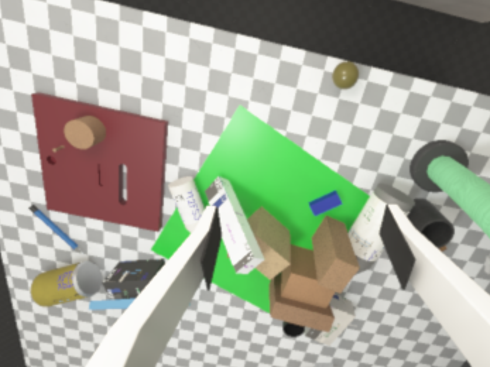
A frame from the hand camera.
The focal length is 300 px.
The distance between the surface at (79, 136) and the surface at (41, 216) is 24 cm.
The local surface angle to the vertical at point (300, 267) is 1 deg.
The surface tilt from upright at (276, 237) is 0 deg.
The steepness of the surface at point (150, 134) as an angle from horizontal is 0 deg.
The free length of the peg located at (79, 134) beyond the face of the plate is 4 cm.
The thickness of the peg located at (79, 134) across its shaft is 5 cm.
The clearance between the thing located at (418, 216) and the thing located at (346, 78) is 24 cm.
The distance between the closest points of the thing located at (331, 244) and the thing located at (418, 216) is 11 cm.
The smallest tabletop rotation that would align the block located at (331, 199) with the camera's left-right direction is 31 deg.
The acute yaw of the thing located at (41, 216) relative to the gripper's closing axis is 58 deg.
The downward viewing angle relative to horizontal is 66 deg.
